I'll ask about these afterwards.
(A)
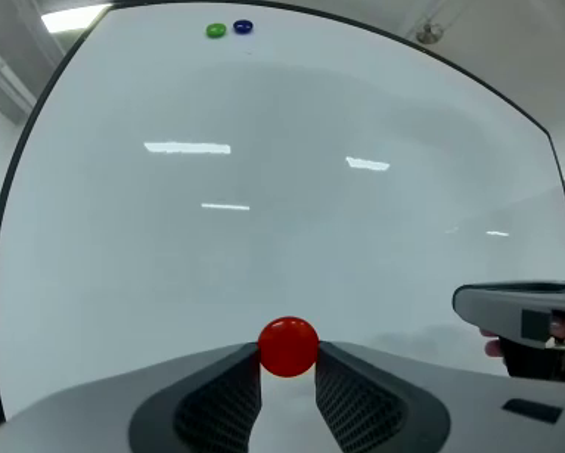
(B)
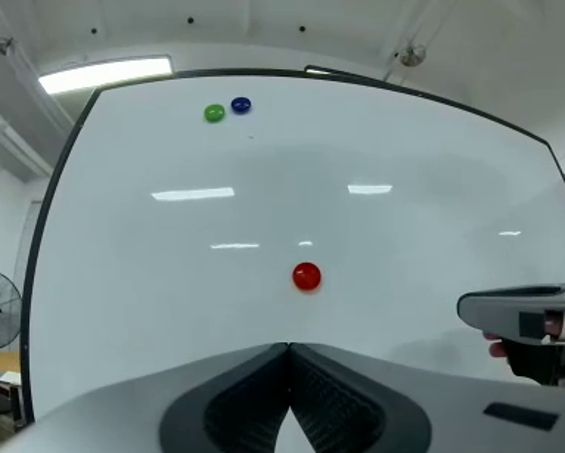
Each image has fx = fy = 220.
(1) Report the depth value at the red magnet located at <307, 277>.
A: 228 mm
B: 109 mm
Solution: A
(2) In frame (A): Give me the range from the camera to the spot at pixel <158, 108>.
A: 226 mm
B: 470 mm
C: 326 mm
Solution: A
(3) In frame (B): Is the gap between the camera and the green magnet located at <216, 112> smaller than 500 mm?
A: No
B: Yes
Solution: B
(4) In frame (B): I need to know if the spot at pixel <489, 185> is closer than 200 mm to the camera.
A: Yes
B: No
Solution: B
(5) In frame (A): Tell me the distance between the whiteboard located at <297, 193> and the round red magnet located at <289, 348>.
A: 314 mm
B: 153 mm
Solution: B
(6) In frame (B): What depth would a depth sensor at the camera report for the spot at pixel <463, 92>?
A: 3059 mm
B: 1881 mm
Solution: B
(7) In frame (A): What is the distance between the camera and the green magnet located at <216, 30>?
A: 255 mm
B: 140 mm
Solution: A
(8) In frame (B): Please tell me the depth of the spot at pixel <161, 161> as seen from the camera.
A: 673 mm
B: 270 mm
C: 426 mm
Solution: B
